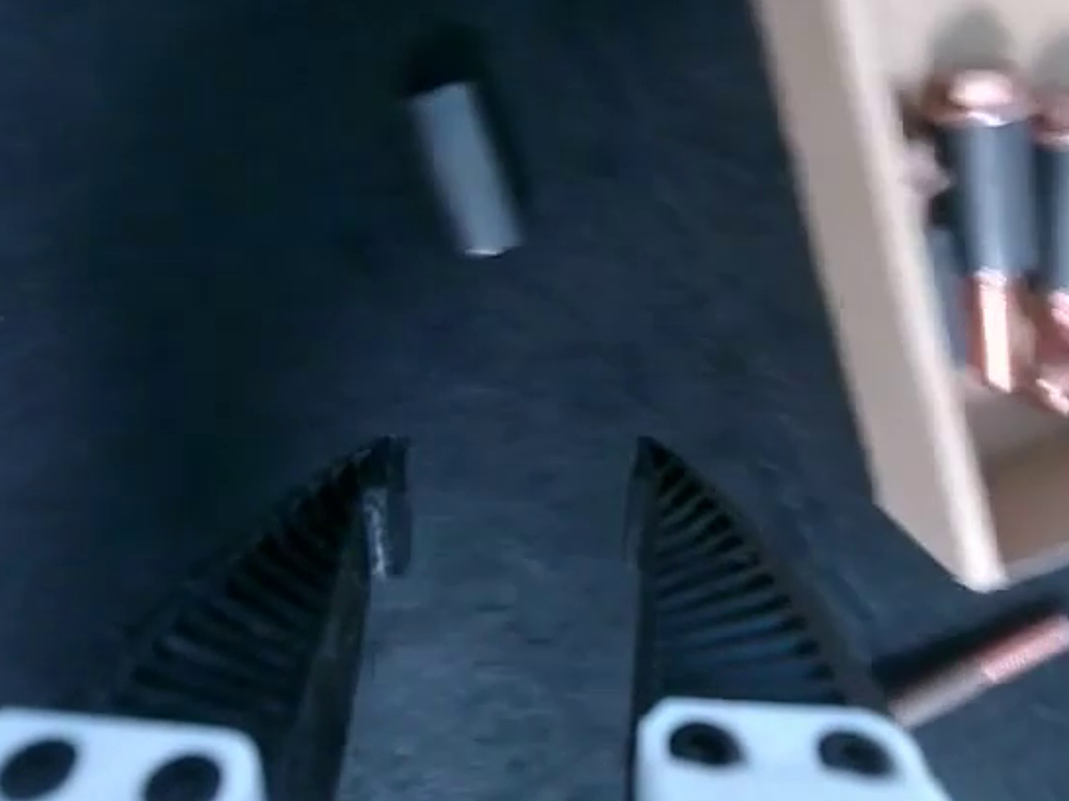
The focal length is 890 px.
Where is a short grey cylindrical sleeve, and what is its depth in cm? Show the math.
Position in the image: (462, 159)
Edges: (437, 87), (495, 255)
Span in the image = sqrt((495 - 437)^2 + (255 - 87)^2) = 178 px
Real span: about 3.8 cm
Distance from the camera = focal length * real span / span in the image = 890 * 3.8 / 178 = 19.0 cm
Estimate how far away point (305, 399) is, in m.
0.212
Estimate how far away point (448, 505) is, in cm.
22.2
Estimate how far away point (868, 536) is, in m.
0.240
